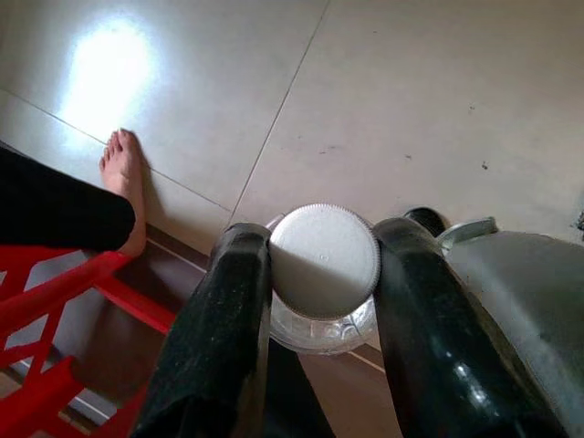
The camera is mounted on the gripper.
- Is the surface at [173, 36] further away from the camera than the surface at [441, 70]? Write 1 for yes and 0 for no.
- 1
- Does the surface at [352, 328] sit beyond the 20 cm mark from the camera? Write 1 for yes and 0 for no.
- 0
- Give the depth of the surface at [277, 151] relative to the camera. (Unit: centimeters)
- 66.4 cm
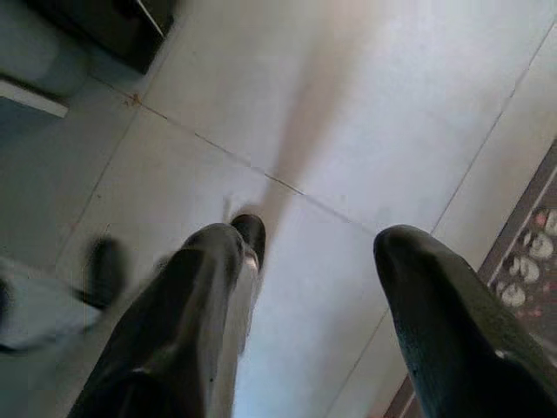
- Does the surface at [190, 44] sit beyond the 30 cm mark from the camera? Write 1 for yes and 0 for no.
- 1
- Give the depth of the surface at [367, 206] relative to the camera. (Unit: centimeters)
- 64.3 cm
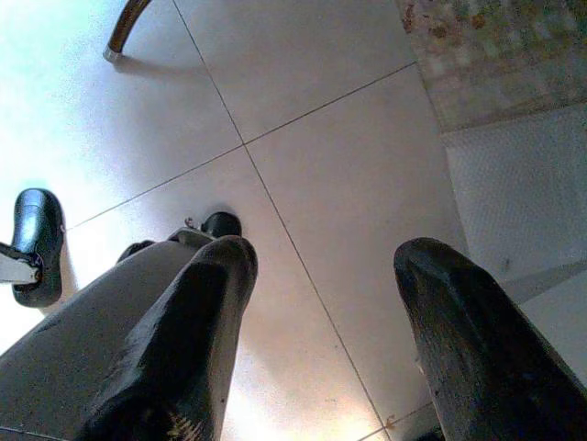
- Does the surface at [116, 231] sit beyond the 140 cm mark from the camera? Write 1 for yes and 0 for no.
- 0
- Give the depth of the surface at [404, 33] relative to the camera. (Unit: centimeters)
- 64.5 cm
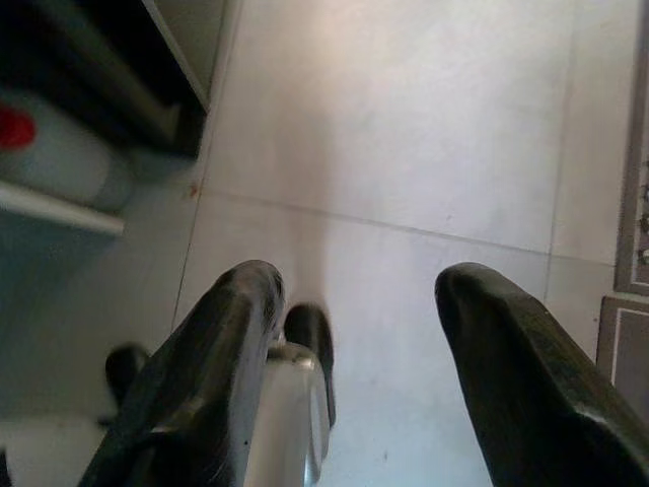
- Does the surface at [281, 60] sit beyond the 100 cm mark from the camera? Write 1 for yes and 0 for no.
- 0
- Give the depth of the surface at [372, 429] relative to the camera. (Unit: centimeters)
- 65.4 cm
